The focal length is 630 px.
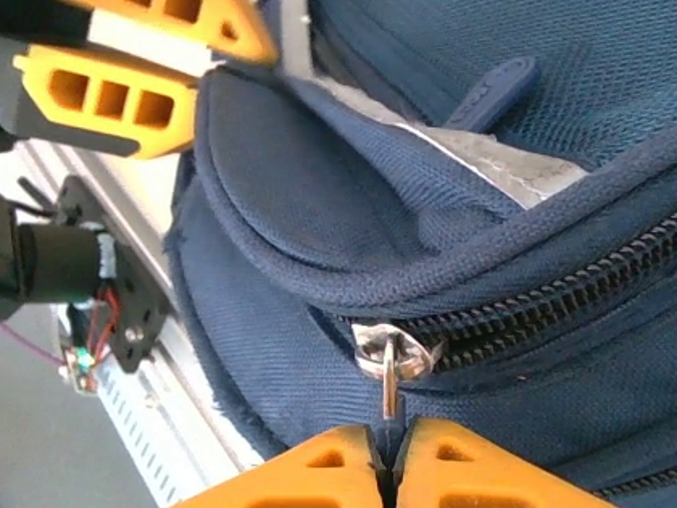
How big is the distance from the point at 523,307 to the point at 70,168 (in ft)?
1.93

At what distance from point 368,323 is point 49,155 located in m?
0.62

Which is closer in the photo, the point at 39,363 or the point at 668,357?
the point at 668,357

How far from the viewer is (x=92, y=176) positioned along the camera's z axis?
1.891ft

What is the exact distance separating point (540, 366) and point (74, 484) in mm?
557

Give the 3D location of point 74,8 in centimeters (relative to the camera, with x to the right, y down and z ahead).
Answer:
(-7.1, -6.6, 17.3)

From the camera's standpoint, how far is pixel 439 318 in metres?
0.10

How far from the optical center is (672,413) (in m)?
0.12

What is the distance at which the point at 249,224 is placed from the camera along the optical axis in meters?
0.13

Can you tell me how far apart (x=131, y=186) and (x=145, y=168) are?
24 mm

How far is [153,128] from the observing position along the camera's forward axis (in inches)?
7.06

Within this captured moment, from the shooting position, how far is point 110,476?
0.54m

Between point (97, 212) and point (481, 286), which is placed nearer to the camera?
point (481, 286)

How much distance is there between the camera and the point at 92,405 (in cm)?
56.1

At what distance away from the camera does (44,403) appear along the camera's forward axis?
0.62 metres

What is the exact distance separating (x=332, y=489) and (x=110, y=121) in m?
0.14

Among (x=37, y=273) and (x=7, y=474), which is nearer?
(x=37, y=273)

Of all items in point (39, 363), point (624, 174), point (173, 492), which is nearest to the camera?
point (624, 174)

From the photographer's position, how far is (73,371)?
1.795ft

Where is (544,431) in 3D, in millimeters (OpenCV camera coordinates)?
(40, 35, 121)

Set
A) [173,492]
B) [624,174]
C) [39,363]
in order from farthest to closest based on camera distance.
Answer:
[39,363], [173,492], [624,174]

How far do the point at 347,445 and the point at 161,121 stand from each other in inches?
5.09

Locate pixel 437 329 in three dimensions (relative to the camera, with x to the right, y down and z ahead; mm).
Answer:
(16, 12, 103)
